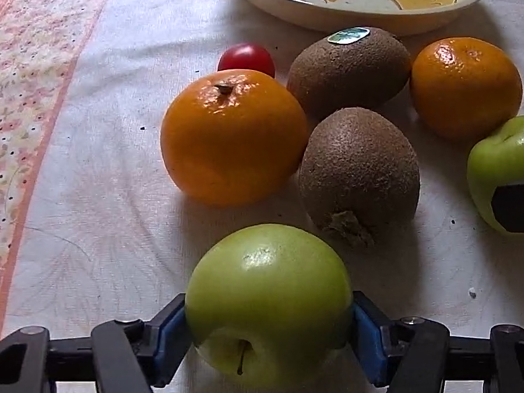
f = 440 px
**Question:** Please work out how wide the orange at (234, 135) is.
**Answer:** 5.9 cm

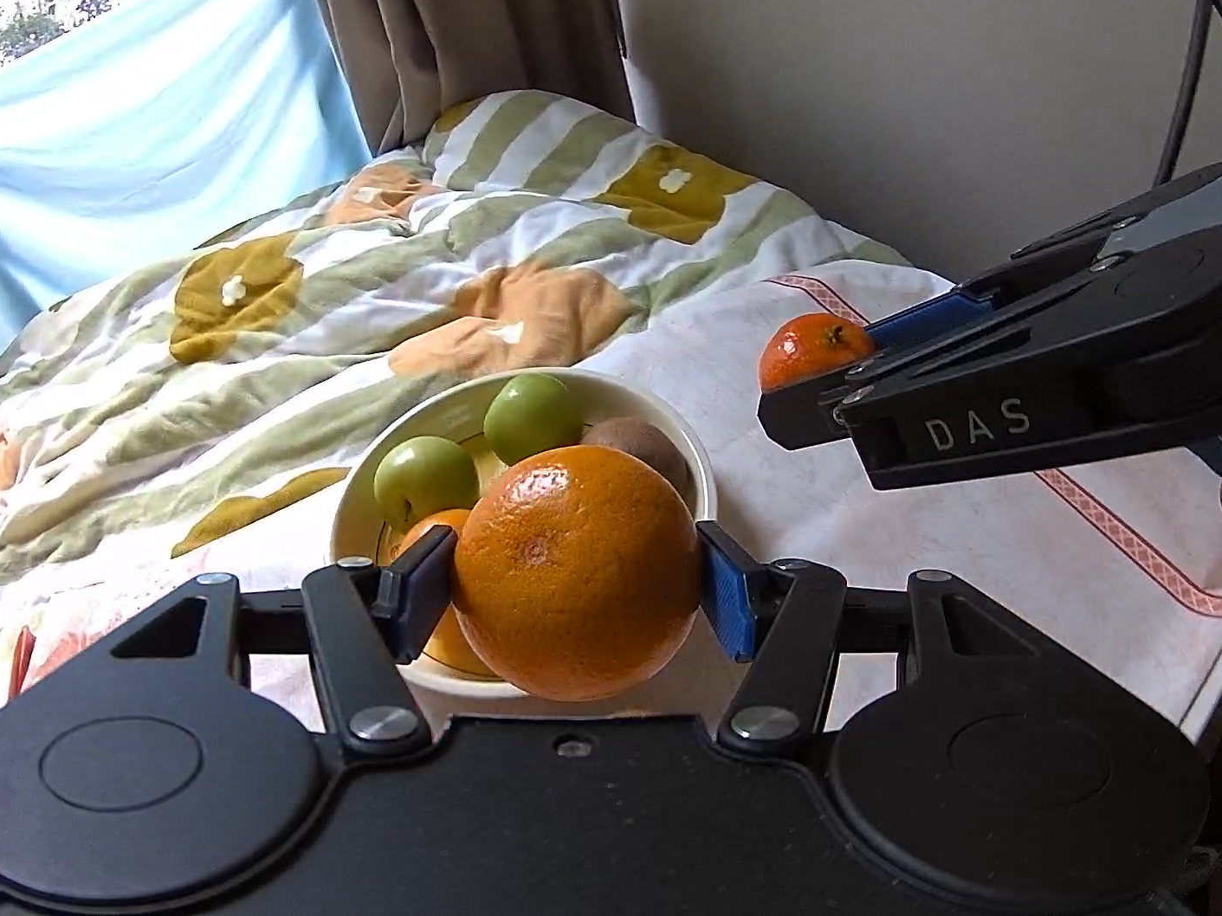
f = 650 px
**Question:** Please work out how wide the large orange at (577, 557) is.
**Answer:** 5.0 cm

